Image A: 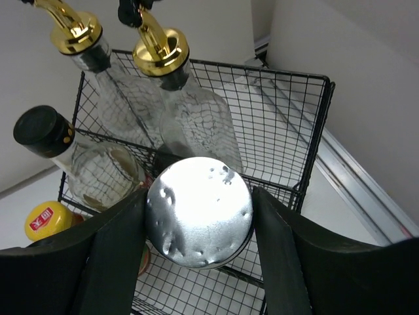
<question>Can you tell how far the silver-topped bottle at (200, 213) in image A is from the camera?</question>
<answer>about 5.0 in</answer>
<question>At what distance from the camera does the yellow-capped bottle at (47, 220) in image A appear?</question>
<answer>about 7.8 in</answer>
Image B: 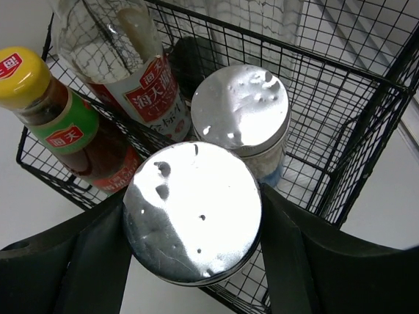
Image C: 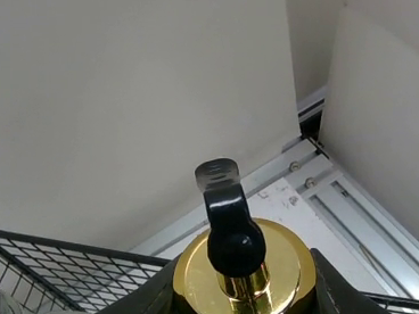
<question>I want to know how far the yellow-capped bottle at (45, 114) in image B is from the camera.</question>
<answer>about 6.3 in</answer>
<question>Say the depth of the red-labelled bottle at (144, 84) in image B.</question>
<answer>about 7.6 in</answer>
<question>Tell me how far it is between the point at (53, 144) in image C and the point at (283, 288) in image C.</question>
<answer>about 11.9 in</answer>
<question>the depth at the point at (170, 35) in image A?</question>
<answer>about 6.1 in</answer>
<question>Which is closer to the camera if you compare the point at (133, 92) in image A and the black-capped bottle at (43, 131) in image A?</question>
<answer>the black-capped bottle at (43, 131) in image A</answer>
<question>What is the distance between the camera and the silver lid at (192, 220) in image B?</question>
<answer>about 4.4 in</answer>
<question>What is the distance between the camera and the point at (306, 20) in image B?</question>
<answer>about 16.2 in</answer>
